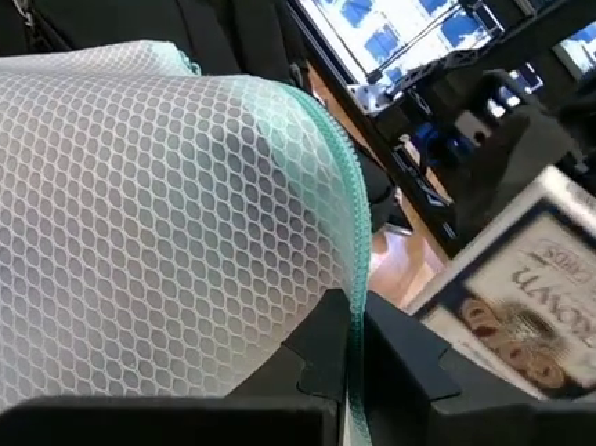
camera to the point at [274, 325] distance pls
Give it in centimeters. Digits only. 12.2
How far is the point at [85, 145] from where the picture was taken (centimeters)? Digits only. 12.6
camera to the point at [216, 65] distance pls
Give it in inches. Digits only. 16.9
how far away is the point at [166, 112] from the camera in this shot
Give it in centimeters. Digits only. 12.5
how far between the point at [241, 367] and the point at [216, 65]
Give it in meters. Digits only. 0.366
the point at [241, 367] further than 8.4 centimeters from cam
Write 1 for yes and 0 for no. 1
